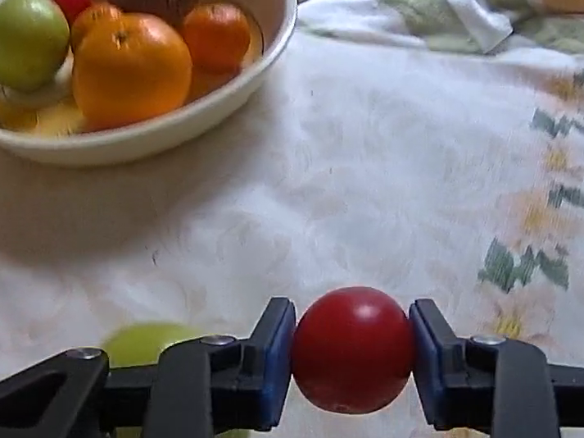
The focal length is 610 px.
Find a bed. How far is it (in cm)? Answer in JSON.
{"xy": [504, 173], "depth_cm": 27.0}
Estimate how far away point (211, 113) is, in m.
0.26
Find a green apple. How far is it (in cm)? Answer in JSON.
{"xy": [24, 38], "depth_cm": 27.1}
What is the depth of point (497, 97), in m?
0.31
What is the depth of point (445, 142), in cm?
28.4
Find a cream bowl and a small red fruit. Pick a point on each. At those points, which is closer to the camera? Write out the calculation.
Cream bowl: at (258, 66), depth: about 26.8 cm
Small red fruit: at (352, 349), depth: about 11.7 cm
Compare the depths: 11.7 < 26.8
Closer: small red fruit
